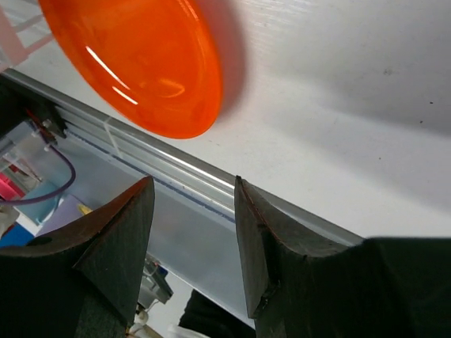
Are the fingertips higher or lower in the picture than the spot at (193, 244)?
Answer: Higher.
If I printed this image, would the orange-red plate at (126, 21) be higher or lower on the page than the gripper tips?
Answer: Higher.
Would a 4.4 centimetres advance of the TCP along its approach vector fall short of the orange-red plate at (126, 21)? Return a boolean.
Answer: True
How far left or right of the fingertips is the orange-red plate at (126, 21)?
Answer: Left: 43 millimetres.
